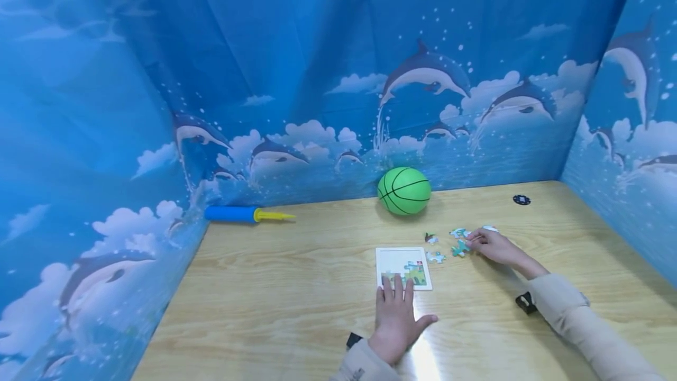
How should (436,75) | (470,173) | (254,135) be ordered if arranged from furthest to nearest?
(470,173) → (254,135) → (436,75)

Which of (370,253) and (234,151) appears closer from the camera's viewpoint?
(370,253)

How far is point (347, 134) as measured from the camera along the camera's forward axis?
1.988 ft

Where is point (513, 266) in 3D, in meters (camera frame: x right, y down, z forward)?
(0.308, 0.148, 0.442)

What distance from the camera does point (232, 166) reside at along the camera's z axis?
0.681 meters

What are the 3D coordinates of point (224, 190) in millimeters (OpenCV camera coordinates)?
(-337, -2, 735)

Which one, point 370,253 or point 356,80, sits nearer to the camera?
point 356,80

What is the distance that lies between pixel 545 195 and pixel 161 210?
3.089ft

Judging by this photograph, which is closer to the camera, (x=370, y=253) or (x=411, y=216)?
(x=370, y=253)

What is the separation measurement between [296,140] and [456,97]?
38.1 centimetres

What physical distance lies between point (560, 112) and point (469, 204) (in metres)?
0.301

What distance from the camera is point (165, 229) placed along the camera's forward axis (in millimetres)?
570

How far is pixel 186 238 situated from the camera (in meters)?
0.627

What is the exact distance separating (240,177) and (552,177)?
870 millimetres

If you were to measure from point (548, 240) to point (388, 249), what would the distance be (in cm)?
35.3

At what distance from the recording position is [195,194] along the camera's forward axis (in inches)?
25.63

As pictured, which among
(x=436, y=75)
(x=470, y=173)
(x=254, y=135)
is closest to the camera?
(x=436, y=75)

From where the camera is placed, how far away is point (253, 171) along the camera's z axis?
0.668 metres

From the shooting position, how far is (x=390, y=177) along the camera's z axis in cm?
60.7

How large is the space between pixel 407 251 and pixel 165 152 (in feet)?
1.900

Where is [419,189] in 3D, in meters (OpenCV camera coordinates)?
(0.193, -0.003, 0.602)

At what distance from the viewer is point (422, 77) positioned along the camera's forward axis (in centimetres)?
53.5

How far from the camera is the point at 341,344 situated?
461 mm
